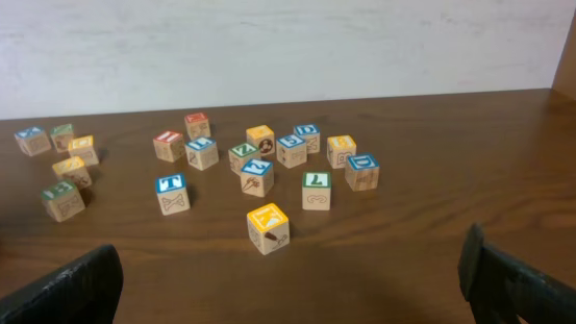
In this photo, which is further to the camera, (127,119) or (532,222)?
(127,119)

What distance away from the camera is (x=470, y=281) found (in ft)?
0.305

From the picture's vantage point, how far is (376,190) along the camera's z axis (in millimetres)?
396

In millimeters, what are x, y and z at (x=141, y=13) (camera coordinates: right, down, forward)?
(-230, -234, 520)

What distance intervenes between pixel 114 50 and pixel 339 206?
447mm

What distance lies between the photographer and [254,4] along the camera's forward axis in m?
0.529

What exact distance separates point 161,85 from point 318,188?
37.5cm

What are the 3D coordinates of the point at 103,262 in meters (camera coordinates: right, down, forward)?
(-0.047, 0.025, 0.086)

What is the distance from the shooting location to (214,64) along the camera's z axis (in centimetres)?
57.2

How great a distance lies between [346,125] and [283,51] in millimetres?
168

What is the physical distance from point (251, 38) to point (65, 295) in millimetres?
537

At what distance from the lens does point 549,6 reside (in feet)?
1.892

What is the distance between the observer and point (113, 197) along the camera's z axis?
0.398 meters

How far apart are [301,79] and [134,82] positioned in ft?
0.949

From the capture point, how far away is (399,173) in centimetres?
42.1

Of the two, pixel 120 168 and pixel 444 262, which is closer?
pixel 444 262

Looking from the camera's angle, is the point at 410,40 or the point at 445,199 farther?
the point at 410,40

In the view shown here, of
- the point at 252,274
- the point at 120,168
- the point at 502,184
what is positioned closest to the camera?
the point at 252,274

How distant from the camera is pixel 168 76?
1.890 ft

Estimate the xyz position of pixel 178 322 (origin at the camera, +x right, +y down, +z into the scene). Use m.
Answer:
(-0.085, 0.124, 0.264)

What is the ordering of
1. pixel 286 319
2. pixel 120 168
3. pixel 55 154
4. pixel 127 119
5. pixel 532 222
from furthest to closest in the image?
pixel 127 119, pixel 55 154, pixel 120 168, pixel 532 222, pixel 286 319

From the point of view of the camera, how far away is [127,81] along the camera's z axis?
0.574 metres

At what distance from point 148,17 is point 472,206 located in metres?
0.528
